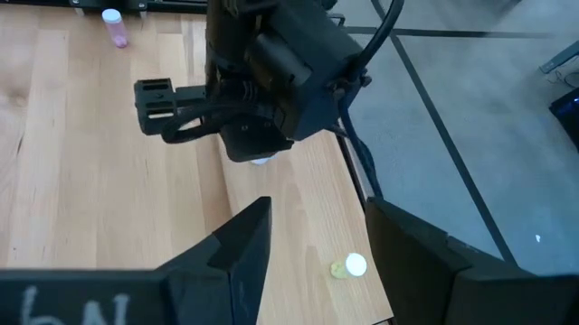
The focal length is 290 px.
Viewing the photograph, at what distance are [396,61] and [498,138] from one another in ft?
2.914

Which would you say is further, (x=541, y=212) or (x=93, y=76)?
(x=541, y=212)

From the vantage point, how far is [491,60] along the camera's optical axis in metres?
2.428

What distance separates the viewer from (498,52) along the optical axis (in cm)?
250.7

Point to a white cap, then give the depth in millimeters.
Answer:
[348,265], 346 millimeters

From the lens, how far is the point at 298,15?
17.4 cm

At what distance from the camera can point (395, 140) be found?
1.760 m

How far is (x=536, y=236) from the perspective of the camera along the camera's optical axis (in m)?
1.710

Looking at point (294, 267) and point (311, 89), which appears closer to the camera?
point (311, 89)

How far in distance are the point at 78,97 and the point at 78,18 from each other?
0.181 m

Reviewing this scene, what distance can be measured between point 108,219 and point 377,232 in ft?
1.384

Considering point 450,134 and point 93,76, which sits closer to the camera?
point 93,76

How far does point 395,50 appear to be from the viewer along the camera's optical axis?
2.150 metres

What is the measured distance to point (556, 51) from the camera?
2770 mm

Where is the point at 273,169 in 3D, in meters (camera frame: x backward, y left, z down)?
(-0.449, 0.021, 0.017)

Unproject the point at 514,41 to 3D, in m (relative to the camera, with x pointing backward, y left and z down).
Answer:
(-2.661, -2.098, -1.087)

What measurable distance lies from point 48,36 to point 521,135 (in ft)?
8.722

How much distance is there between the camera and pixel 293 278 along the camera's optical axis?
15.08 inches
